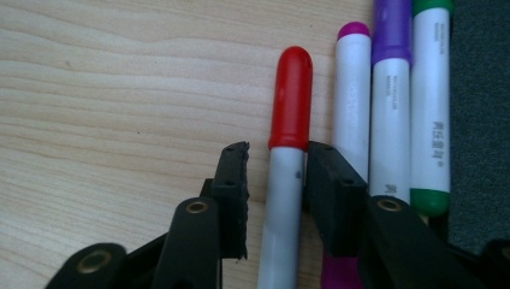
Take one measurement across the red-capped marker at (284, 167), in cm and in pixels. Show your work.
True size ≈ 1.1 cm
Edges: (270, 166), (303, 169)
Apparent size = √((303 - 270)² + (169 - 166)²) = 33 px
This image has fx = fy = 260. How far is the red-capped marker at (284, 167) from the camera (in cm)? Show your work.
Depth = focal length · true size / apparent size = 260 · 1.1 / 33 = 8.7 cm
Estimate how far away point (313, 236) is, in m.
0.111
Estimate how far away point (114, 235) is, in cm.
11.4
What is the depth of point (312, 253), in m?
0.110
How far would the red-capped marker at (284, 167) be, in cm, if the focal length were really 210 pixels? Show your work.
Depth = focal length · true size / apparent size = 210 · 1.1 / 33 = 7.0 cm
